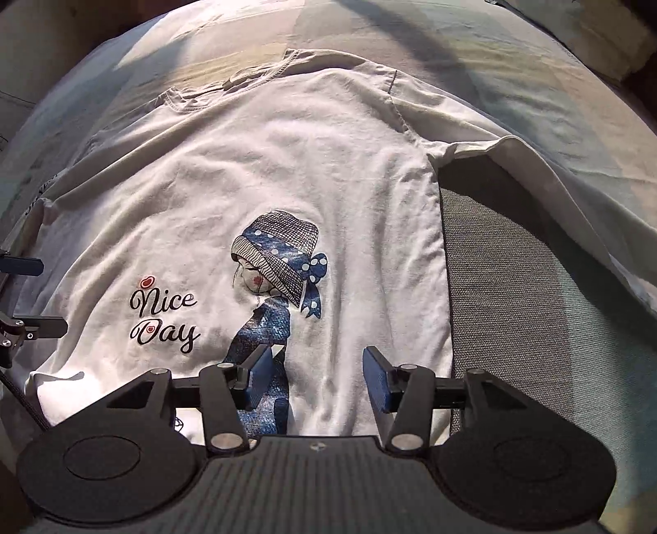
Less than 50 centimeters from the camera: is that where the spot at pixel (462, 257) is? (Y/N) Y.
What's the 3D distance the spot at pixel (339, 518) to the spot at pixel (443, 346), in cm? 14.4 centimeters.
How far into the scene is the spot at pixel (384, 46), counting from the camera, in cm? 32.2 centimeters.
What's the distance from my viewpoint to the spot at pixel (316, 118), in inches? 10.4 inches.
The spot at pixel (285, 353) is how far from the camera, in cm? 17.7 centimeters.
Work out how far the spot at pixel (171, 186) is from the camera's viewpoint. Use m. 0.258 meters.
